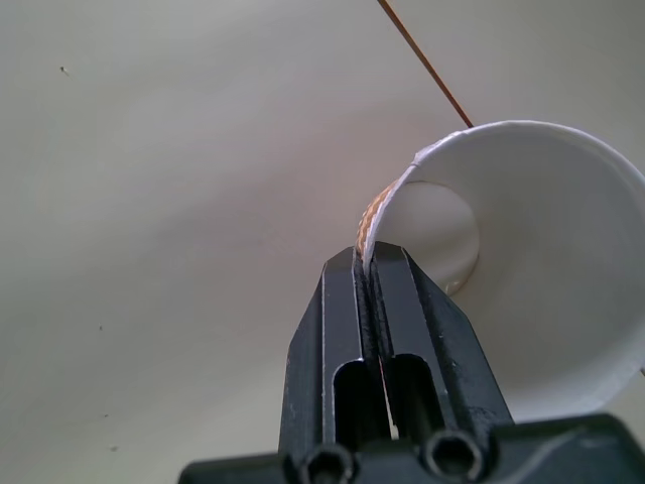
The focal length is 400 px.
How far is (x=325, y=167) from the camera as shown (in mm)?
154

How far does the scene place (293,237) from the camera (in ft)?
0.485

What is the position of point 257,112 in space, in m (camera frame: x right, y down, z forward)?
(-0.023, -0.049, 0.151)

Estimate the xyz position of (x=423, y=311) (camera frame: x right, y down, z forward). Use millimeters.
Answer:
(19, 12, 69)

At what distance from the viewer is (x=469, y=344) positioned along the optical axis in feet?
0.211

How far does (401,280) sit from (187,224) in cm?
9.1

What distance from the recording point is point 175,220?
0.141m

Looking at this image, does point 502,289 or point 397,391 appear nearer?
point 397,391

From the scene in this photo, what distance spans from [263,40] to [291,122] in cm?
3.5

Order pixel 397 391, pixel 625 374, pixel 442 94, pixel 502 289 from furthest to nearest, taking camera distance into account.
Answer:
pixel 442 94, pixel 502 289, pixel 625 374, pixel 397 391

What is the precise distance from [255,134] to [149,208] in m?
0.047

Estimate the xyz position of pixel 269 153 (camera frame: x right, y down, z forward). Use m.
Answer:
(-0.018, -0.033, 0.150)

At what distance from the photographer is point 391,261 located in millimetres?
81

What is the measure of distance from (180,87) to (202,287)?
7.5 centimetres

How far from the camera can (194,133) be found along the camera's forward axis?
0.478 ft

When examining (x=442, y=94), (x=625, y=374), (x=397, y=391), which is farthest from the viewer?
(x=442, y=94)

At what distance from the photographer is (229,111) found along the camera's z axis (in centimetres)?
14.9

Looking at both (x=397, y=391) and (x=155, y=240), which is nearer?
(x=397, y=391)

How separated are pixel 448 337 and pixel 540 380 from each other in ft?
0.184

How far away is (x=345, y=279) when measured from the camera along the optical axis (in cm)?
7.9

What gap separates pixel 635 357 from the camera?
88 mm

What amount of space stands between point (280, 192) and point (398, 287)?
0.085 metres

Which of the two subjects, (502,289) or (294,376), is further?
(502,289)
